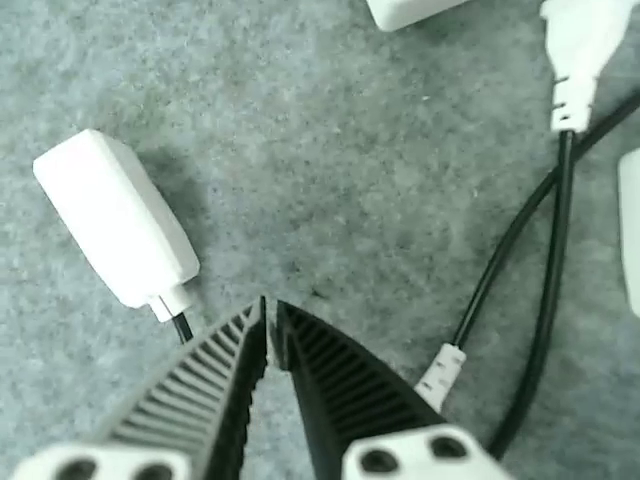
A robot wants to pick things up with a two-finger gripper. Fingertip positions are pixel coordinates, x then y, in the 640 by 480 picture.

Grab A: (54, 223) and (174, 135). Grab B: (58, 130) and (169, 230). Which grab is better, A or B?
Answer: A

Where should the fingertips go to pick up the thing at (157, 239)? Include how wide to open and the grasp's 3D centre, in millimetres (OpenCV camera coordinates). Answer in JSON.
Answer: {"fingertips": [[92, 276], [208, 193]], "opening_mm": 47, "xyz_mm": [-54, -1, 144]}

